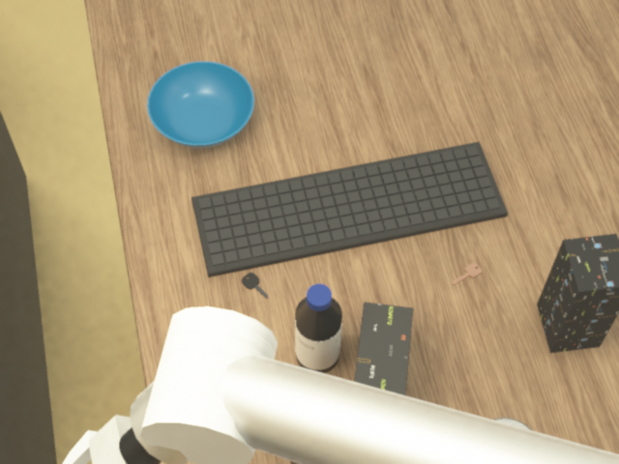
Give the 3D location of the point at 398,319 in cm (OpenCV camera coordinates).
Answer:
(11.2, 10.9, 130.9)

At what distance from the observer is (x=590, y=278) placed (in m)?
1.254

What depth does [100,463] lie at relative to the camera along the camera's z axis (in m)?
1.003

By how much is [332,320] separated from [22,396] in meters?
0.815

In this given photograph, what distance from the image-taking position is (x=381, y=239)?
1470 mm

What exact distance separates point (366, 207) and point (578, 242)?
329 mm

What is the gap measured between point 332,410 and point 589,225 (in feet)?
2.538

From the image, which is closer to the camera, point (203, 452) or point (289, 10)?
point (203, 452)

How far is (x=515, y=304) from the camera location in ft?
4.689

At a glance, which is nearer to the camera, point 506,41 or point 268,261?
point 268,261

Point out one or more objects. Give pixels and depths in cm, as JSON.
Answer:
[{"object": "box", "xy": [581, 293], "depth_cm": 124.9}, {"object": "key", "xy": [252, 283], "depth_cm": 144.1}]

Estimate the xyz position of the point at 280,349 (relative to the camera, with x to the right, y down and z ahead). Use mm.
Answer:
(-38, 156, 1392)

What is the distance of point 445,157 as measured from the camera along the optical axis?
153.7cm

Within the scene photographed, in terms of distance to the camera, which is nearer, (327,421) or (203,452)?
(327,421)

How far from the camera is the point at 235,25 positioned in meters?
1.693

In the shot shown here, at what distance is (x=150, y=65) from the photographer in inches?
64.89

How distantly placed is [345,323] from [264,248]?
0.156 metres

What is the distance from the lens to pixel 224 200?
4.918 ft
